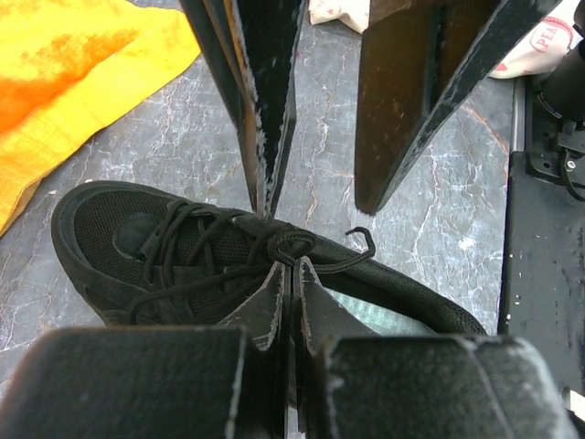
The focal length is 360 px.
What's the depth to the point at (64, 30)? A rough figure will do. 0.29 meters
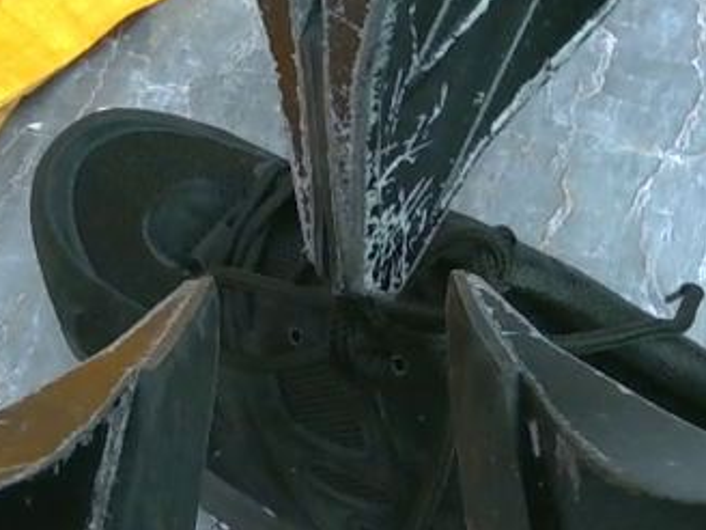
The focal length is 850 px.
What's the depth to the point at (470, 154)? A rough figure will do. 0.13 meters
